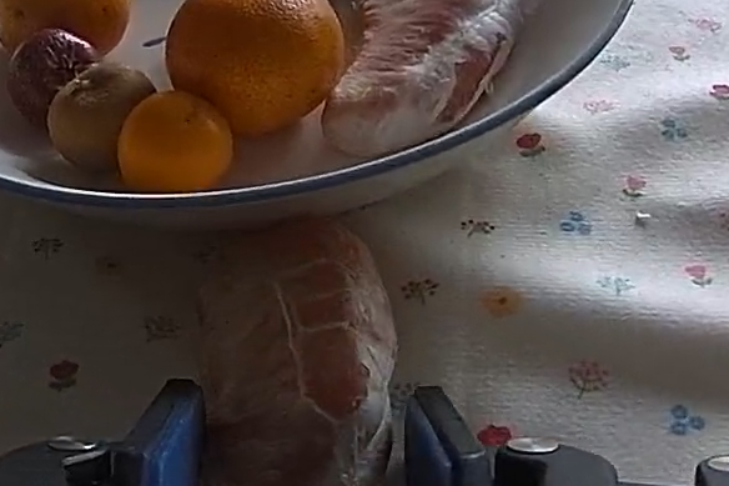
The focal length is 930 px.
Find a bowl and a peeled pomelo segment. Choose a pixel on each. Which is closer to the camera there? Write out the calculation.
Bowl: at (576, 54), depth: about 19.0 cm
Peeled pomelo segment: at (297, 391), depth: about 13.3 cm
Comparison: 13.3 < 19.0
Closer: peeled pomelo segment
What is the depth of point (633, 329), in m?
0.18
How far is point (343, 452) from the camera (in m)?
0.13
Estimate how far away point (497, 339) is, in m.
0.18
